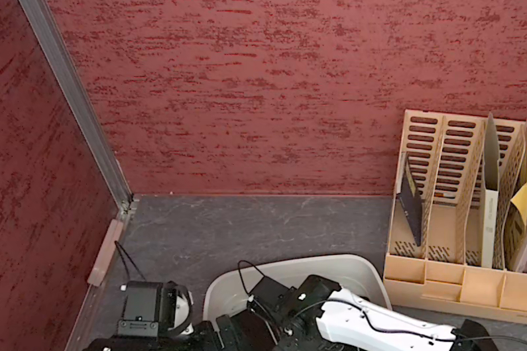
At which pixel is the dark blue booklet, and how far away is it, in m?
(408, 197), 1.120 m
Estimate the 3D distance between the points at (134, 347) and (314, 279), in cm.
25.6
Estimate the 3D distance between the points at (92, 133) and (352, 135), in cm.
59.2
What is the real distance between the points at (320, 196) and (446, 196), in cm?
32.8
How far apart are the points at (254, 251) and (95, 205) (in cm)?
39.4
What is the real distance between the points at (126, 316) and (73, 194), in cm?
57.8
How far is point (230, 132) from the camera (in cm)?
111.9
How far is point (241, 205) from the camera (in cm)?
122.2
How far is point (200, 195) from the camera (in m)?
1.253
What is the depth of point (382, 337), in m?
0.597
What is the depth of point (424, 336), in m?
0.579
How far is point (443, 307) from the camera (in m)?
1.024
